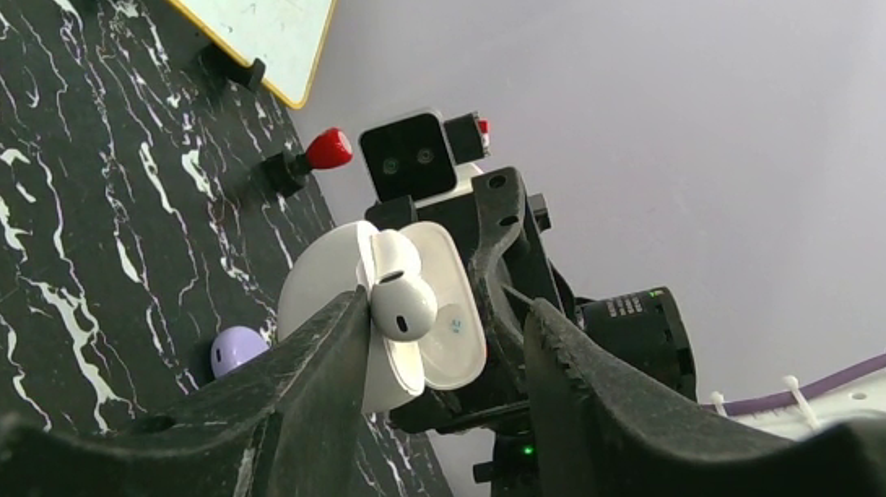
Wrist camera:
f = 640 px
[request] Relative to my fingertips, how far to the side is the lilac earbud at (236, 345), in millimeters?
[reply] left by 128 mm
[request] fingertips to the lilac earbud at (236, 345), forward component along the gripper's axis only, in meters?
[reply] around 0.113 m
